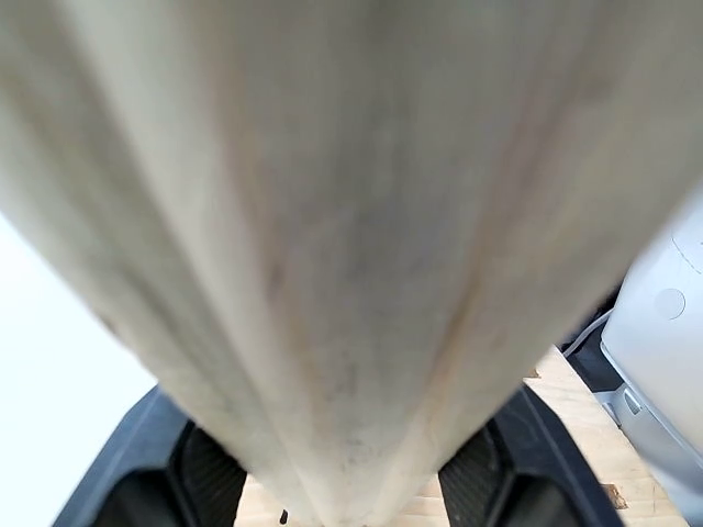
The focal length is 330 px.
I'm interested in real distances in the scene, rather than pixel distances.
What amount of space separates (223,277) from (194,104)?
2.0 cm

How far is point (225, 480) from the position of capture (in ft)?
0.225

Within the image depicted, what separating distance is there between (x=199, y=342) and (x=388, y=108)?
0.038m

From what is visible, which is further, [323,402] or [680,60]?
[323,402]

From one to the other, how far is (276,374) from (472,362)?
0.101 ft

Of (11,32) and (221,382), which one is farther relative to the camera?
(221,382)

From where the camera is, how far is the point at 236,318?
4.6cm

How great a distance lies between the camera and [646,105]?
1.38 inches

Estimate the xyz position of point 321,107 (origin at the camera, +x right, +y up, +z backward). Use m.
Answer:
(-0.003, 0.018, -0.034)

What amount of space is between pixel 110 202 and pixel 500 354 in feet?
0.181

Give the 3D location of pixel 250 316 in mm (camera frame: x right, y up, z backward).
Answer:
(-14, -4, -46)

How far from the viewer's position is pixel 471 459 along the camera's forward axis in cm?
6.6

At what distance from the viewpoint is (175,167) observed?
0.037 meters

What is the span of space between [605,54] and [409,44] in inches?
0.80

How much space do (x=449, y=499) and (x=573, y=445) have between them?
1.15 inches

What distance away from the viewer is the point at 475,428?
0.062 meters

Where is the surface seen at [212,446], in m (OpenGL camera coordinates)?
(-0.027, -0.030, -0.064)

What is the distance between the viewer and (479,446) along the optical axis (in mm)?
64

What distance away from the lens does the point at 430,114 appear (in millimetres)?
34

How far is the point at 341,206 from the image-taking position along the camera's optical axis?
3.7cm

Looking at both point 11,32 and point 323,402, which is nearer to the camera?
point 11,32
